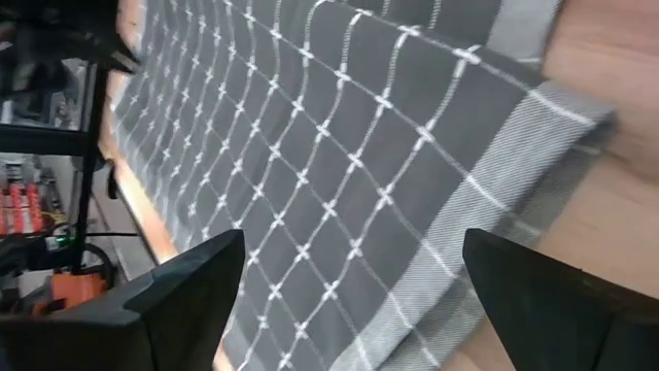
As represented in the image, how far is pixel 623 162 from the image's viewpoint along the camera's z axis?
0.372ft

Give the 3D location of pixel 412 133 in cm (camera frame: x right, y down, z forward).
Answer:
(3.9, -2.4, 15.5)

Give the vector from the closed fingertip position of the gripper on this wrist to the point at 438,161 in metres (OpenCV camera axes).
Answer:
(0.036, -0.029, 0.033)

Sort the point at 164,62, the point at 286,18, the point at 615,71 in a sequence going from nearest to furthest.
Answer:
1. the point at 615,71
2. the point at 286,18
3. the point at 164,62

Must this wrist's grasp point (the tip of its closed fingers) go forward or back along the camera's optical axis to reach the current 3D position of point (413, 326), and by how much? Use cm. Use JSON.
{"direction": "forward", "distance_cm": 4.1}

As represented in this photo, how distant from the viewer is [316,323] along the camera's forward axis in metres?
0.206

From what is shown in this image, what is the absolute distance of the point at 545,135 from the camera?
10.6cm

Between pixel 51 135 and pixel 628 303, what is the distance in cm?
70.5

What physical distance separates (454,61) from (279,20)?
13.0 centimetres

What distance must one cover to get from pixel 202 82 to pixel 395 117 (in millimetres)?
220

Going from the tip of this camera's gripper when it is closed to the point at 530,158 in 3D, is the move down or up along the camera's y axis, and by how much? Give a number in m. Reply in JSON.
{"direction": "up", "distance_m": 0.028}

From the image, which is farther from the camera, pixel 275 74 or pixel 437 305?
pixel 275 74

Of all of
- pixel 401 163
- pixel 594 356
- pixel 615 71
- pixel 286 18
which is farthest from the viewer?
pixel 286 18

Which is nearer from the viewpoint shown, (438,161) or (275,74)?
(438,161)

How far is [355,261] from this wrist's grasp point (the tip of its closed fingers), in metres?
0.077

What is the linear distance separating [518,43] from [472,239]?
0.283 ft

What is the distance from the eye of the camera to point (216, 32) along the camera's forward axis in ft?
0.943

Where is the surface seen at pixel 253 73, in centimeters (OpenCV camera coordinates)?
(-5.6, -8.4, 25.2)

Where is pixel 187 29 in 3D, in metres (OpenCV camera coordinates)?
(-0.140, -0.156, 0.332)

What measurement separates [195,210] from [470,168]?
264 millimetres

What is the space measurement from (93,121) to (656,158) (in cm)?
68.7

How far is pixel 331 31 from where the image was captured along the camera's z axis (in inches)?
7.20

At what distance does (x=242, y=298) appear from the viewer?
26.5 centimetres

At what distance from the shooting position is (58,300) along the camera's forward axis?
7.469 feet

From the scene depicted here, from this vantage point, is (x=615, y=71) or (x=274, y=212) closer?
(x=615, y=71)

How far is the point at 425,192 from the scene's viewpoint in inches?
5.76

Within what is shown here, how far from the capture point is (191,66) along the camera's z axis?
32.7 cm
